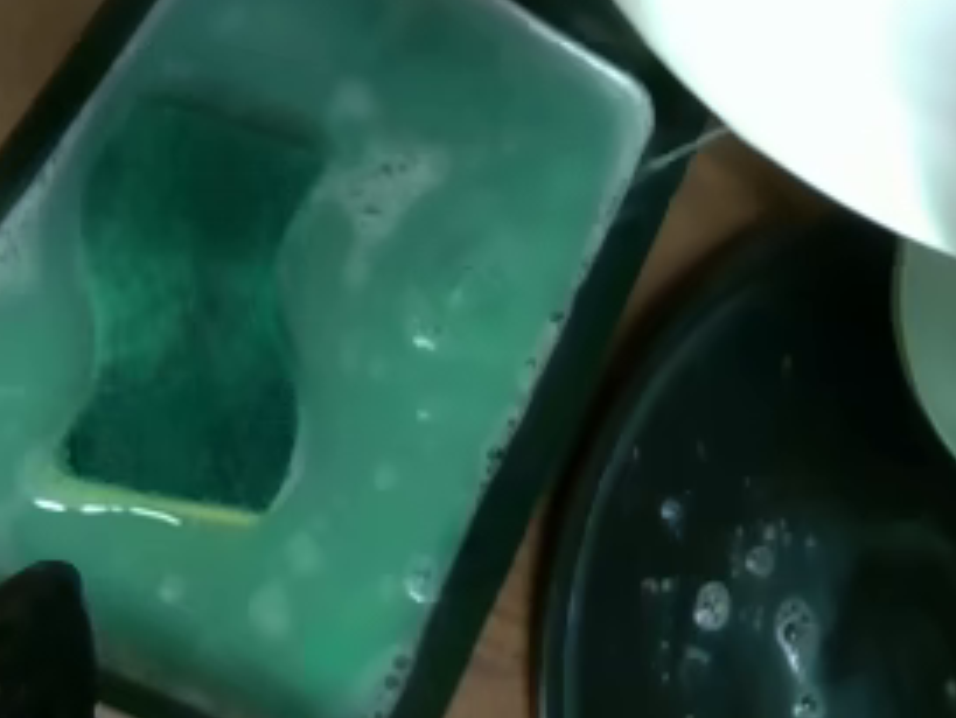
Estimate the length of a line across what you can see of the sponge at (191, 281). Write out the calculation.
Physical size ≈ 12.2 cm
Edges: (172, 508), (207, 107)
Apparent size = sqrt((207 - 172)^2 + (508 - 107)^2) = 403 px
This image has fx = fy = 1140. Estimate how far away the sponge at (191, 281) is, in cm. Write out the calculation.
Depth = focal length * physical size / apparent size = 1140 * 12.2 / 403 = 34.5 cm
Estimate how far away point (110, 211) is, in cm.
34.2
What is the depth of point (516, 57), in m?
0.413
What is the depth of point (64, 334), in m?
0.339
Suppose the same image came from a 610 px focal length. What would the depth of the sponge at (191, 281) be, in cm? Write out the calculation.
Depth = focal length * physical size / apparent size = 610 * 12.2 / 403 = 18.5 cm
